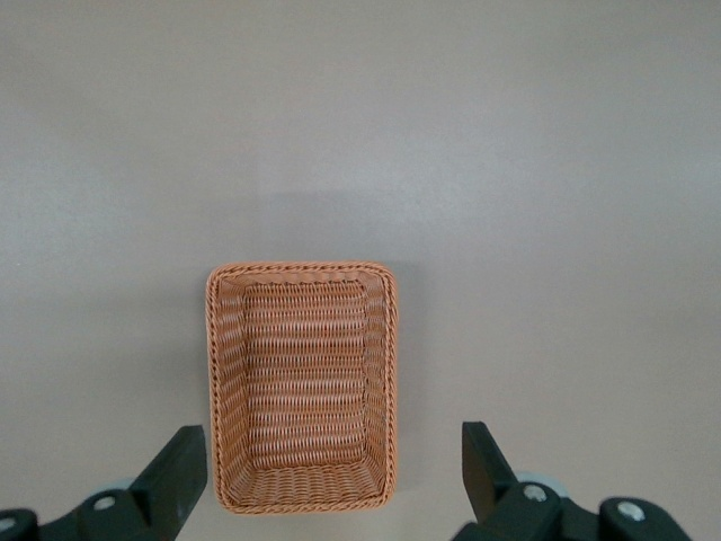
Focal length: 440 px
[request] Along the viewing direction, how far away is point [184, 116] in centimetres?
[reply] ~58.7 centimeters
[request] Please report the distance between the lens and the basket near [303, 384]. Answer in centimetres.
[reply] ~63.1 centimeters
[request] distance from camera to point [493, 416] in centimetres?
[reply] ~64.9 centimeters
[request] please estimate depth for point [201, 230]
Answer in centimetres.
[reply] ~60.3 centimeters
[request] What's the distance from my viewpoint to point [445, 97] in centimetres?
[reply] ~60.1 centimeters
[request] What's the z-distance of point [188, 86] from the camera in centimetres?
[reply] ~58.4 centimeters
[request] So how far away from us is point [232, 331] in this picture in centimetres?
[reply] ~59.6 centimeters
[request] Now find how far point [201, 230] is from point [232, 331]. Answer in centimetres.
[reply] ~14.7 centimeters
